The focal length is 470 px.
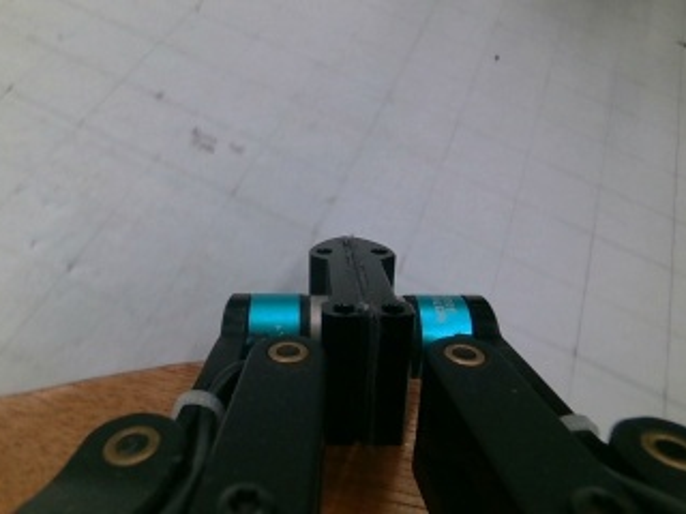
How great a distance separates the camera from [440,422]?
0.064 m

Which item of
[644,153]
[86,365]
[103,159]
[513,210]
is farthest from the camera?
[644,153]

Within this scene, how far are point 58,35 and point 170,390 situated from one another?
117 mm

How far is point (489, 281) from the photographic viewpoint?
0.126m

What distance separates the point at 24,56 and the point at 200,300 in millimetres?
94

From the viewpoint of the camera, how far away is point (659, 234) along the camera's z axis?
14.6cm

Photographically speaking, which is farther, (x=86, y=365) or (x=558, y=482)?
(x=86, y=365)

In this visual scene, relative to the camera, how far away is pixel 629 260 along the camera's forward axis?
139 millimetres

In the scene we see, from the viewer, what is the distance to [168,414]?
0.084 meters

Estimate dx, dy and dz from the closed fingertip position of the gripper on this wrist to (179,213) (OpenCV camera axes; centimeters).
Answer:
(-4.1, -1.9, 0.1)

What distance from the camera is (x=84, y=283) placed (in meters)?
0.102

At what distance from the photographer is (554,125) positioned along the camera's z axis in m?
0.160

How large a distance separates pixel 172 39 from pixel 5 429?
12.0 cm

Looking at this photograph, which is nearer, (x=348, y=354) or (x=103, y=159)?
(x=348, y=354)

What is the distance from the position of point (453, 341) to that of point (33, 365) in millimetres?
85

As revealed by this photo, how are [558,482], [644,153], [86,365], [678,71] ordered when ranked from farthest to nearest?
[678,71], [644,153], [86,365], [558,482]

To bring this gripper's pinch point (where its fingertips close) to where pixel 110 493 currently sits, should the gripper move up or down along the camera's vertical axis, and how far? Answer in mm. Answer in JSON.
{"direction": "down", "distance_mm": 17}

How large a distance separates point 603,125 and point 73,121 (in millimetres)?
167

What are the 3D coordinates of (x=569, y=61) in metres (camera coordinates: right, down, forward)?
(0.083, -0.072, 0.178)

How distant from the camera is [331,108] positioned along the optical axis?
14.3 cm

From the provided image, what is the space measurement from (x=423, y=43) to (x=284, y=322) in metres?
0.131

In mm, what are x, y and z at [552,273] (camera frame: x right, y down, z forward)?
(56, 4, 131)

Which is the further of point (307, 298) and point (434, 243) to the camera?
point (434, 243)

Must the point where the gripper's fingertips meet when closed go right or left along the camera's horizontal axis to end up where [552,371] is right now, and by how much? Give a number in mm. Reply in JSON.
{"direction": "right", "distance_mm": 51}

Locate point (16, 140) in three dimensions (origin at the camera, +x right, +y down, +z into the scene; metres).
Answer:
(-0.086, -0.031, 0.115)

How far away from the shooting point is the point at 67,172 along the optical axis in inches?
4.48

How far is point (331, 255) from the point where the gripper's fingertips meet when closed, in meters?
0.026
